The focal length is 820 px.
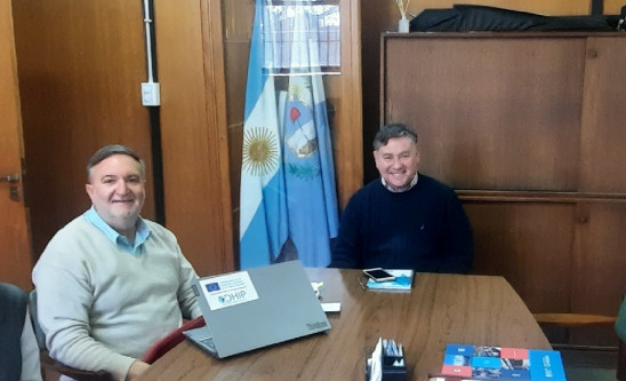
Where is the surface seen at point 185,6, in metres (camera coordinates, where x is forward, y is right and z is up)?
(4.24, -0.62, 0.90)

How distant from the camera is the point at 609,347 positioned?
3642 millimetres

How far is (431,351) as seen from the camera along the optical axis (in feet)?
6.53

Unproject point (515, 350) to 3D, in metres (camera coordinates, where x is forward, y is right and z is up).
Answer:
(1.96, 0.50, -0.39)

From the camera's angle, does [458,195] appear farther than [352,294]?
Yes

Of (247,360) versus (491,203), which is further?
(491,203)

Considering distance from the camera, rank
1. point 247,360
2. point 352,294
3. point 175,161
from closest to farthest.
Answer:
point 247,360 → point 352,294 → point 175,161

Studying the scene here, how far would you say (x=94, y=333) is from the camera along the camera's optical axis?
7.88 ft

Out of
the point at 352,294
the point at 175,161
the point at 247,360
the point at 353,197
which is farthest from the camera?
the point at 175,161

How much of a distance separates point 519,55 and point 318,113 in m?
0.96

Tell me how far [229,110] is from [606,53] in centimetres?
168

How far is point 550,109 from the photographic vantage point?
11.7ft

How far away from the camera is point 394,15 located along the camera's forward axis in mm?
4083

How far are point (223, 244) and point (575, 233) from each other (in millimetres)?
1647

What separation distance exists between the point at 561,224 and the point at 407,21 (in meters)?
1.14

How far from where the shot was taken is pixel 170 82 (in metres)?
4.29

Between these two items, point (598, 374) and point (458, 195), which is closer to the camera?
point (598, 374)

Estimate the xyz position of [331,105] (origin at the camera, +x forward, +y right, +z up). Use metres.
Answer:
(3.88, 0.09, 0.39)

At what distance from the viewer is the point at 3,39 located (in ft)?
12.3

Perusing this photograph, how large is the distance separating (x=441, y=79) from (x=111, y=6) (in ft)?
5.75

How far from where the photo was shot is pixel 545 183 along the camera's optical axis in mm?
3613

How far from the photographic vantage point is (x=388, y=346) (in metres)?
1.87

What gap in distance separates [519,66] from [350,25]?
0.76 m
